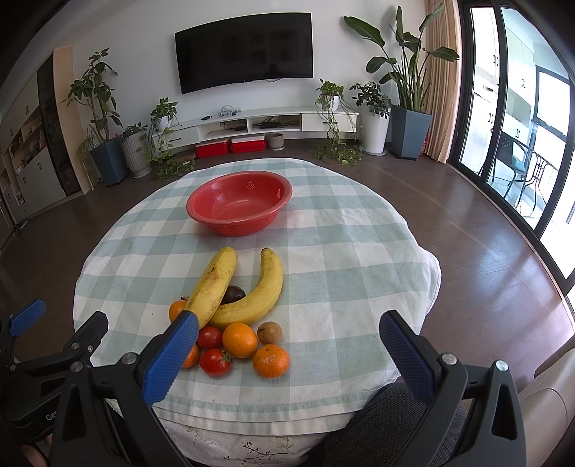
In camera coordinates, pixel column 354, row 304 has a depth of 273 mm.
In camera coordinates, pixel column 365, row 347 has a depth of 226 mm.
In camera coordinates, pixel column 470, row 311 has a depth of 745 mm.
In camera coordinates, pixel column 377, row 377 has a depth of 192 mm.
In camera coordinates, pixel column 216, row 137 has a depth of 1906 mm.
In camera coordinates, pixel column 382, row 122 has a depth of 1700 mm.
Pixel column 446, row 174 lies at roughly 1745 mm from the camera.
